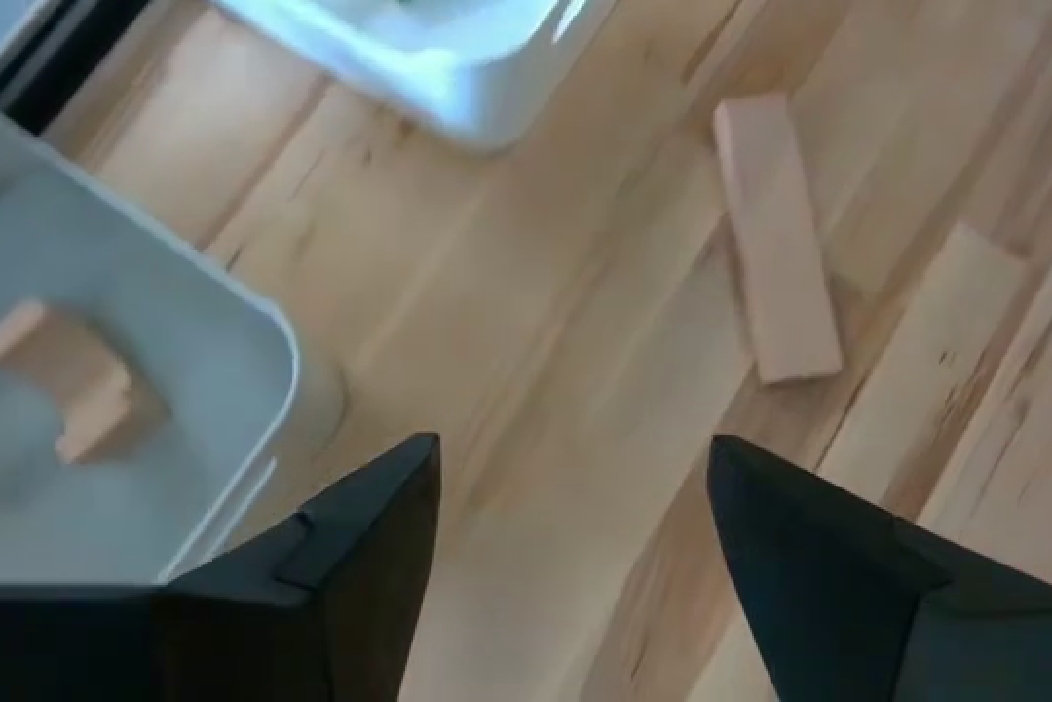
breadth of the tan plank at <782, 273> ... 3.1 centimetres
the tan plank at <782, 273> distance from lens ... 25.4 centimetres
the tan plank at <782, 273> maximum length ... 12.0 centimetres
